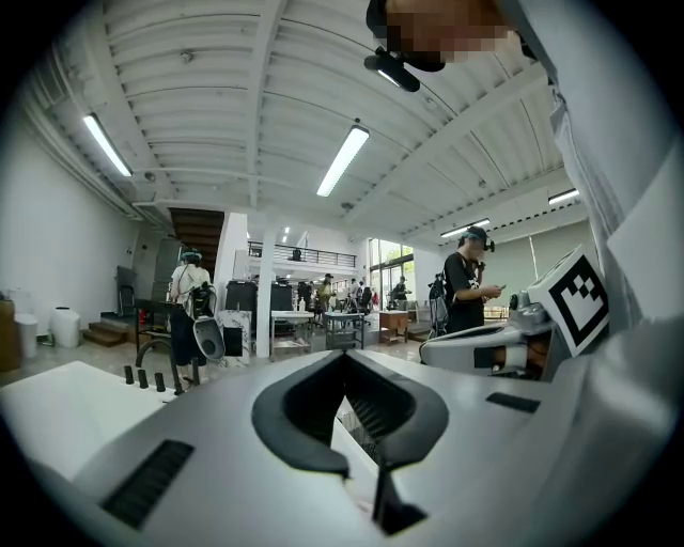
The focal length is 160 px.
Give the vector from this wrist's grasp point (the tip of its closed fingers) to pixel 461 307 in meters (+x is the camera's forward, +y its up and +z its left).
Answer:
(0.869, -0.192, -0.841)

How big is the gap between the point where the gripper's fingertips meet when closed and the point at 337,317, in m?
2.926

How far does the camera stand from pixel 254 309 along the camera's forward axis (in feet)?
9.068

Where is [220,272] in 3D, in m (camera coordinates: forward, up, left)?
(2.571, -0.006, 2.226)

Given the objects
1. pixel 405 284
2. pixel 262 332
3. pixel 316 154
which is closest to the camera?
pixel 316 154

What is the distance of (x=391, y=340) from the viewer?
3.439 meters

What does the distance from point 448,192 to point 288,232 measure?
4619 millimetres

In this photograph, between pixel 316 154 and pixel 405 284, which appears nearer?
pixel 316 154

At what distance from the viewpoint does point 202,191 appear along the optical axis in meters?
2.254

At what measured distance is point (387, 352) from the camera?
2.970m

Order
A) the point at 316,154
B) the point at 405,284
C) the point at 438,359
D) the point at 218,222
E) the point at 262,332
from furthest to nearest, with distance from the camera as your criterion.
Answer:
the point at 405,284 > the point at 218,222 > the point at 262,332 > the point at 316,154 > the point at 438,359

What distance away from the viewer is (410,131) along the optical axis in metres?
1.392

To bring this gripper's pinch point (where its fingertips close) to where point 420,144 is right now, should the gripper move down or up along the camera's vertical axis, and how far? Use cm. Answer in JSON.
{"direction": "up", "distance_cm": 161.3}

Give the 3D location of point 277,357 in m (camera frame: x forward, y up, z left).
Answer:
(2.470, -1.454, 1.097)

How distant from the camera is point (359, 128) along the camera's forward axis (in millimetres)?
1189

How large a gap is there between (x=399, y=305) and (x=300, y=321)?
3384 mm

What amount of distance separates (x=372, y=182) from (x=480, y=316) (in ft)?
7.600

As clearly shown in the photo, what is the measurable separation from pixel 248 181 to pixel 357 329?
3487 millimetres

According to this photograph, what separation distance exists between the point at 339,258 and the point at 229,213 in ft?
11.031

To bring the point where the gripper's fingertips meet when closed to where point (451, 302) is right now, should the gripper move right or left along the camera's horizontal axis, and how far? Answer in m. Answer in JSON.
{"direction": "right", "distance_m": 0.784}

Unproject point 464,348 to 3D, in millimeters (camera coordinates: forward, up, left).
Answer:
(106, -63, -101)

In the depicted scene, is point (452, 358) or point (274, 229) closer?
point (452, 358)

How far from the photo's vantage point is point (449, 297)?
3.468ft

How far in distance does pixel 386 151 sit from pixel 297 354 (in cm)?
349.0

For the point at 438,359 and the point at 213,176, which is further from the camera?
the point at 213,176

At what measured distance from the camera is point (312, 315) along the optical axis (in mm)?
2676

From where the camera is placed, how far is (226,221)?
8.729 ft
